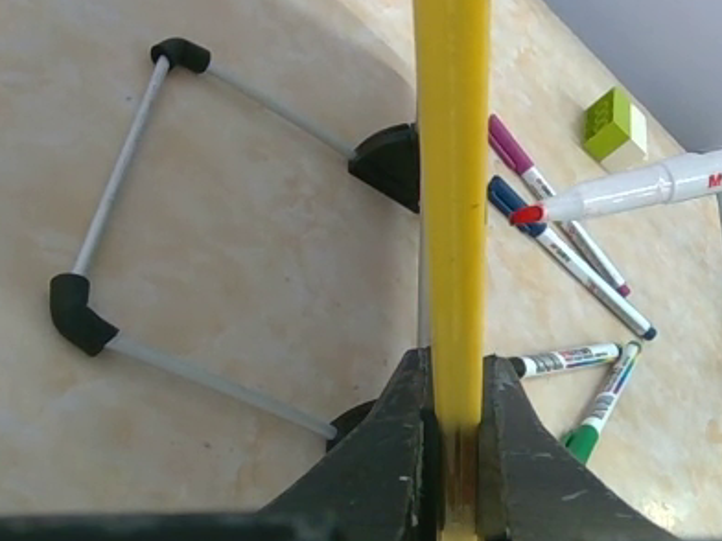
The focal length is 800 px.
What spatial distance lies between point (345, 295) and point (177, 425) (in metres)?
0.101

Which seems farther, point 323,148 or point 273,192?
point 323,148

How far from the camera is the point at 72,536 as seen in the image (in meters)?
0.036

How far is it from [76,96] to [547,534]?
0.271m

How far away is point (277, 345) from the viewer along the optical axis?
0.294 m

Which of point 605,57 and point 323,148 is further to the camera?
point 605,57

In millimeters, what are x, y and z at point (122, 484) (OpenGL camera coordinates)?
(-66, -60, -230)

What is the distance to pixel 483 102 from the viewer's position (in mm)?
80

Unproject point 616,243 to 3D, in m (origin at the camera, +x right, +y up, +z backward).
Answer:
(0.177, 0.019, -0.535)

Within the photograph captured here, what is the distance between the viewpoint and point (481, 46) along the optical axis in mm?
75

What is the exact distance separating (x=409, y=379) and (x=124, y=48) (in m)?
0.248

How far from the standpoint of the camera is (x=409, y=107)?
0.455 m

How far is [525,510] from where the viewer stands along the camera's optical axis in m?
0.081

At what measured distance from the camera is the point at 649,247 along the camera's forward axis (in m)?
0.568

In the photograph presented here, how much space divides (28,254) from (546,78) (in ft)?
1.533

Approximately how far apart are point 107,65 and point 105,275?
0.323ft

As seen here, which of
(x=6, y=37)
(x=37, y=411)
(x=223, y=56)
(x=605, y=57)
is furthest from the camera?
(x=605, y=57)

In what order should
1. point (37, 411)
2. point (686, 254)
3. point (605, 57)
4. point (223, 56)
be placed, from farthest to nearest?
point (605, 57) > point (686, 254) > point (223, 56) > point (37, 411)

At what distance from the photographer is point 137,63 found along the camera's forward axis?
1.080 ft

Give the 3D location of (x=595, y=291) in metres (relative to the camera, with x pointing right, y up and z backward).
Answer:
(0.143, -0.013, -0.470)

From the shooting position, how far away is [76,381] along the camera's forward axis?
0.239m

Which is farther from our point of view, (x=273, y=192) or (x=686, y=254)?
(x=686, y=254)

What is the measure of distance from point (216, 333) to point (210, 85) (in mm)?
125
